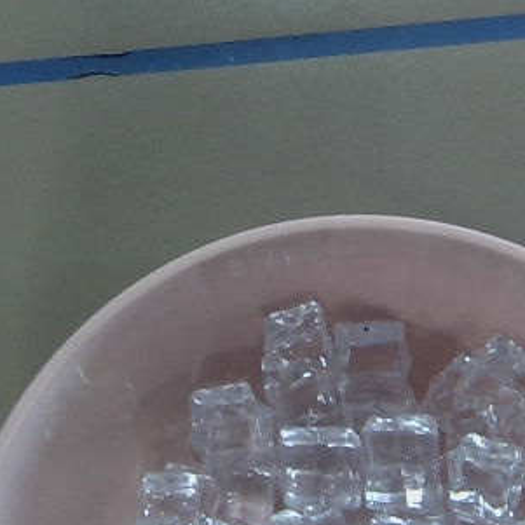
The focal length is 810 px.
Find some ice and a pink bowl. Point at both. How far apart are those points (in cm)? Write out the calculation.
Ice: pixel (320, 457), depth ≈ 25.2 cm
Pink bowl: pixel (102, 415), depth ≈ 23.3 cm
Difference in the image plane ≈ 6.7 cm
Depth difference = 25.2 - 23.3 = 1.9 cm
Straight-line distance = √(difference in the image plane² + depth difference²) = √(6.7² + 1.9²) = 7.0 cm
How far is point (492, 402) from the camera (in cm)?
24.6
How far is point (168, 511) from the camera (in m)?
0.246
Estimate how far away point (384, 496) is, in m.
0.247
